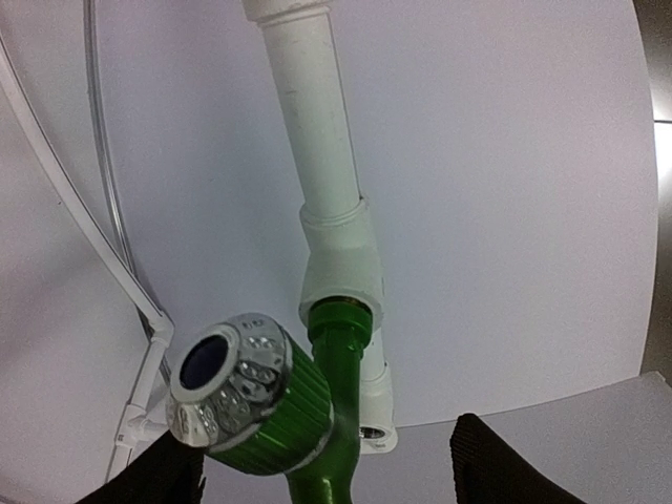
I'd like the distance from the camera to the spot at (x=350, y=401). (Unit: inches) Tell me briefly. The camera sees the spot at (x=350, y=401) at a depth of 4.7 in.
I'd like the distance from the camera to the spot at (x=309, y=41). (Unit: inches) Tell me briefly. The camera sees the spot at (x=309, y=41) at a depth of 4.4 in.
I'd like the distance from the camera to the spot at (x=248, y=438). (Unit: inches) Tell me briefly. The camera sees the spot at (x=248, y=438) at a depth of 2.9 in.
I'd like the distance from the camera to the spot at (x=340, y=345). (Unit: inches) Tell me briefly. The camera sees the spot at (x=340, y=345) at a depth of 5.4 in.
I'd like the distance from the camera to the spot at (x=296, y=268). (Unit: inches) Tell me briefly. The camera sees the spot at (x=296, y=268) at a depth of 21.0 in.
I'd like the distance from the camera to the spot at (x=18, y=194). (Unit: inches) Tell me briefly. The camera sees the spot at (x=18, y=194) at a depth of 12.4 in.
